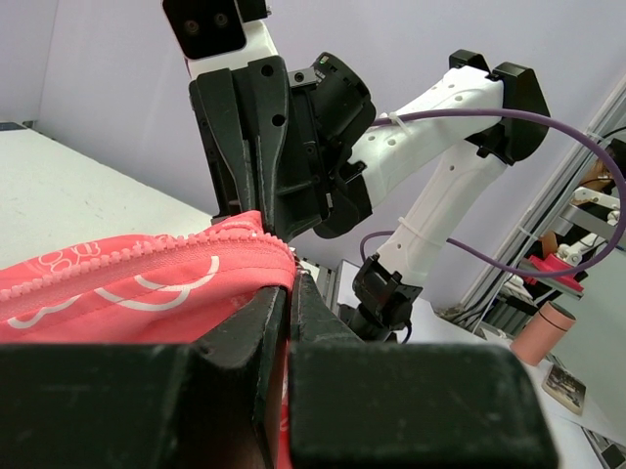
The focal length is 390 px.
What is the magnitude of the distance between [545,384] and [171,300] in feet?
2.850

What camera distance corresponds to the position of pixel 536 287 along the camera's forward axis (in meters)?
1.404

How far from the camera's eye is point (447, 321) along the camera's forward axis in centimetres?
83.5

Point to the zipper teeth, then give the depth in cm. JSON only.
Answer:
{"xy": [147, 252], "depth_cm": 12.2}

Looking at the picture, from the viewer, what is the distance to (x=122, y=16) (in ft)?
2.468

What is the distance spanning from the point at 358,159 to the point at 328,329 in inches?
11.52

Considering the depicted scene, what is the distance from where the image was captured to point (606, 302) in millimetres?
1674

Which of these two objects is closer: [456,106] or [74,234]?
[456,106]

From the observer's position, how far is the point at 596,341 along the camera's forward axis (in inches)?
66.79

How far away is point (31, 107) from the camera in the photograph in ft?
2.684

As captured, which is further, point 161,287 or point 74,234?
point 74,234

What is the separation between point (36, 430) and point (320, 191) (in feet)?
0.694

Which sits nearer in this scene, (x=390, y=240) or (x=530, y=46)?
(x=390, y=240)

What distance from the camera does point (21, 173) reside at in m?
0.621

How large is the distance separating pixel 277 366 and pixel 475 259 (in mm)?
823

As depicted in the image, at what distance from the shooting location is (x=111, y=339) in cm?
11.6

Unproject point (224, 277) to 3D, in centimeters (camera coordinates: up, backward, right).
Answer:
(-1.2, -12.0, -2.5)

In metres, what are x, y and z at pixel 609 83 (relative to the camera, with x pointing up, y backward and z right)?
(0.281, -0.688, 0.550)
